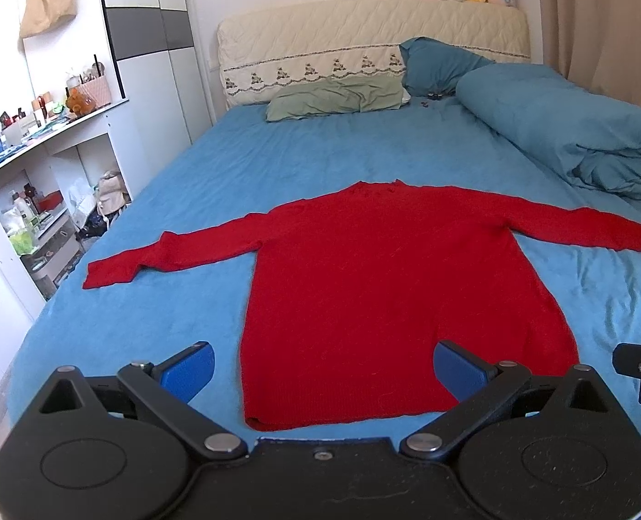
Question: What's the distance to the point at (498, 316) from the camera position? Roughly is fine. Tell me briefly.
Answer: 42 cm from the camera.

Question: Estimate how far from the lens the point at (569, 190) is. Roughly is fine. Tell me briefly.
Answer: Maybe 64 cm.

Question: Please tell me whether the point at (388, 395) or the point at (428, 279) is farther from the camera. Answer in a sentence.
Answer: The point at (428, 279) is more distant.

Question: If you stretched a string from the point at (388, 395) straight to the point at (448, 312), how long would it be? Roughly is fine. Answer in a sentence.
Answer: I get 15 cm.

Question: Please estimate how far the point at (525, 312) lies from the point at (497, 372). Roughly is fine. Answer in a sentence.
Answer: My estimate is 40 cm.

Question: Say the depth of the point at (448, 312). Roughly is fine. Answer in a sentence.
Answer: It's roughly 44 cm from the lens.

